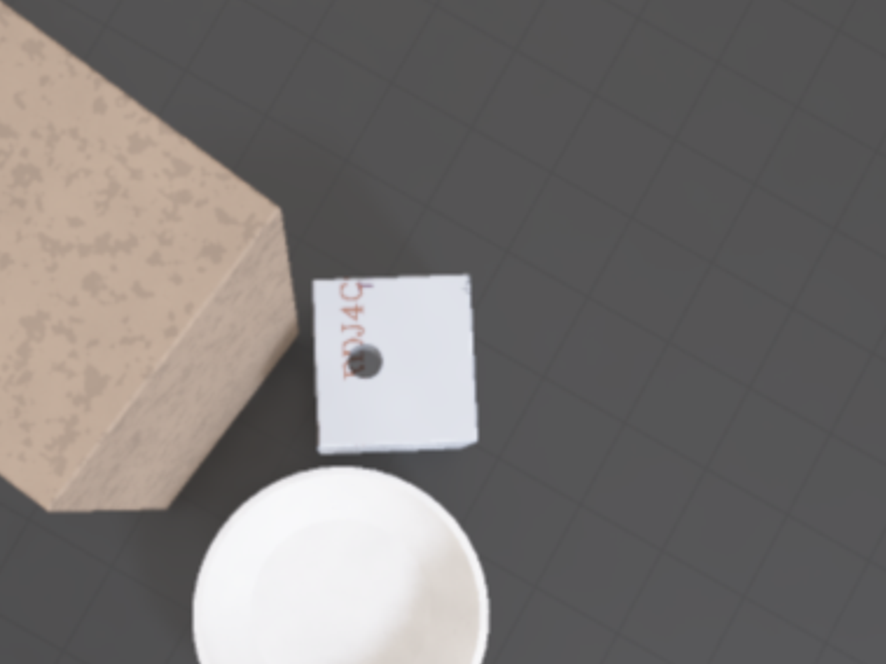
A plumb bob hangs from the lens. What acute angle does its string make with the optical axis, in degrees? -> Roughly 8°.
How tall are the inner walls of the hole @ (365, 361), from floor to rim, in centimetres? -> Roughly 2.1 cm.
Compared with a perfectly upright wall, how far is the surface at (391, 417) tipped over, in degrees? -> Roughly 90°.
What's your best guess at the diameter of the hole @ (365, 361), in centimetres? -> Roughly 1.3 cm.
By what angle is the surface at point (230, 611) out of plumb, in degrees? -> Roughly 42°.
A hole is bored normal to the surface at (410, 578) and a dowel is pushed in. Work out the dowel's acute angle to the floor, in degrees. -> Roughly 89°.
